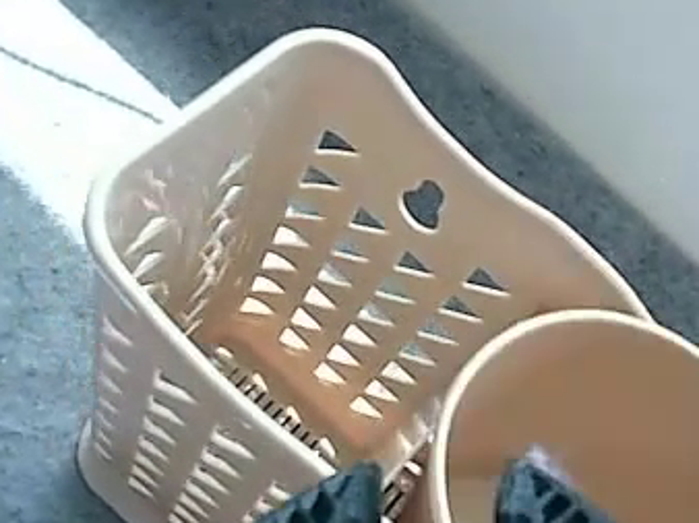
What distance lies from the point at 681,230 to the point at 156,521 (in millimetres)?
252

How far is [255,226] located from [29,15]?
161 millimetres

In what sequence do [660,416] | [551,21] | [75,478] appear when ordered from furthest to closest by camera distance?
[551,21] → [75,478] → [660,416]

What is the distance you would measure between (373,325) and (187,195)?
0.256ft

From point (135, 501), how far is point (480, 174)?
5.94 inches

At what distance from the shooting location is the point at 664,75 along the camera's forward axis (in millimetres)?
356

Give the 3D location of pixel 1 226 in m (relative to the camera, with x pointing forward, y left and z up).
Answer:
(0.325, 0.115, 0.011)

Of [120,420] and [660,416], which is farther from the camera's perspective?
[120,420]

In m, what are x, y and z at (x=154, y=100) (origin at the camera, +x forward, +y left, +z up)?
(0.363, 0.072, 0.060)

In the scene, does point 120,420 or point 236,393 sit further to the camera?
point 120,420

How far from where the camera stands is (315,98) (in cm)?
20.9

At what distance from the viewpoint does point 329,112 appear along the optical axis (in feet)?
0.698

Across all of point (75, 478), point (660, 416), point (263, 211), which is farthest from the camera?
point (75, 478)

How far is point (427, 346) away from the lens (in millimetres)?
252

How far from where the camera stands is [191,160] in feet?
0.632

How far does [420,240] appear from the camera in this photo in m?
0.225

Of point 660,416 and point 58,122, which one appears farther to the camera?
point 58,122

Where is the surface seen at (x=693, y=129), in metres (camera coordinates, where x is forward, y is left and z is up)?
(0.363, -0.137, 0.053)

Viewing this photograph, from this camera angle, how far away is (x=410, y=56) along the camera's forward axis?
0.407 m

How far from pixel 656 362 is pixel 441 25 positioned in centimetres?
25.8

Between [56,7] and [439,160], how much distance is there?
0.721 ft

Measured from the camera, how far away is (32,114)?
34.6cm

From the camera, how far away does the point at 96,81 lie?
0.359 metres
